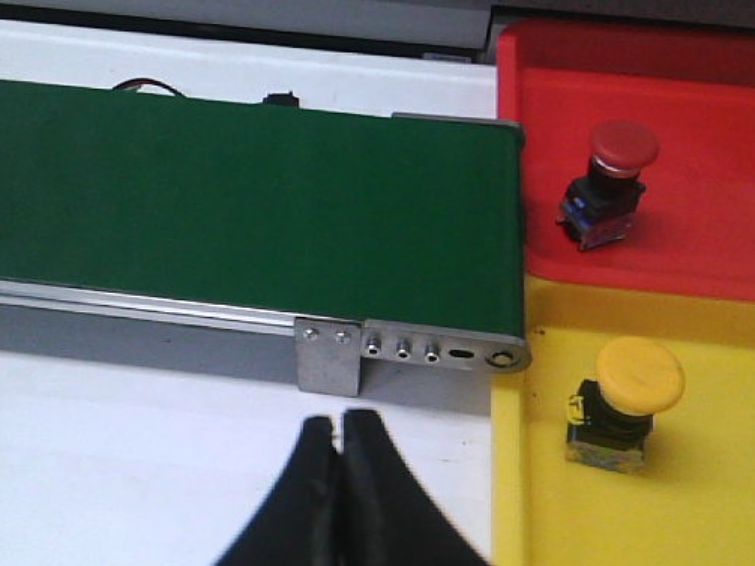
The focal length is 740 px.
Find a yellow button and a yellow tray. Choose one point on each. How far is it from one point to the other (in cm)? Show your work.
Yellow button: at (629, 397), depth ≈ 32.2 cm
Yellow tray: at (731, 542), depth ≈ 35.3 cm
Offset across the image ≈ 9.6 cm
Depth offset = 35.3 − 32.2 = 3.1 cm
Distance = √(offset across the image² + depth offset²) = √(9.6² + 3.1²) = 10.1 cm
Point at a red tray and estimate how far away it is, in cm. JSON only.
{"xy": [746, 248], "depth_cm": 46.4}
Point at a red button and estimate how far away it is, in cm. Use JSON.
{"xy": [611, 174], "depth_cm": 41.8}
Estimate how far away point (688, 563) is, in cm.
34.7
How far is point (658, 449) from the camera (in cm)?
38.3
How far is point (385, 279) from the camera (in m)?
0.366
